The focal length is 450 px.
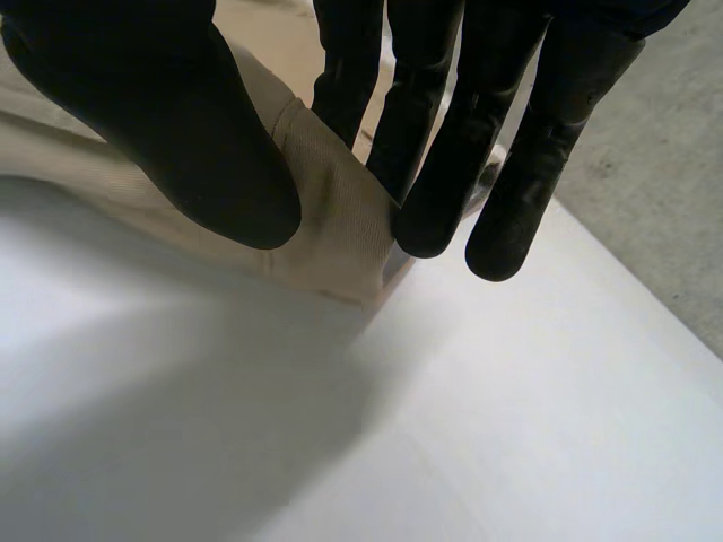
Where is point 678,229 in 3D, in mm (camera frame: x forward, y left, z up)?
(567, -413, 48)

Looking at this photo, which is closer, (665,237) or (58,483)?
(58,483)

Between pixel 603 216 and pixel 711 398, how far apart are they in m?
0.255

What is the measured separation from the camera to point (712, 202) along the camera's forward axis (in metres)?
0.541

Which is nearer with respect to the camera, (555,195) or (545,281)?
(545,281)

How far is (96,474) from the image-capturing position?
0.195m

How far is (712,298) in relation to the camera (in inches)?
22.05

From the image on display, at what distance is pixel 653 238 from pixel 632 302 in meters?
0.100

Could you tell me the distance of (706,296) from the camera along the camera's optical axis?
0.564 meters

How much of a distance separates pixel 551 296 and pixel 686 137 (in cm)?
27.9

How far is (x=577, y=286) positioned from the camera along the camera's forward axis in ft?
1.702

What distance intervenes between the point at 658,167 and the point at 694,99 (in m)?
0.084

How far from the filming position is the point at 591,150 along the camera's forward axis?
608mm

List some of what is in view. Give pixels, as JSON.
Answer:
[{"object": "table", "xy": [476, 428]}, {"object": "shorts", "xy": [329, 216]}]

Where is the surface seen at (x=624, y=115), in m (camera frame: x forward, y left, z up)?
(0.577, -0.349, 0.199)

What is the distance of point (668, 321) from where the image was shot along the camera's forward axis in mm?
566

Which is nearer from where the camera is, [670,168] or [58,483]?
[58,483]

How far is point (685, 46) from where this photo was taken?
527 mm
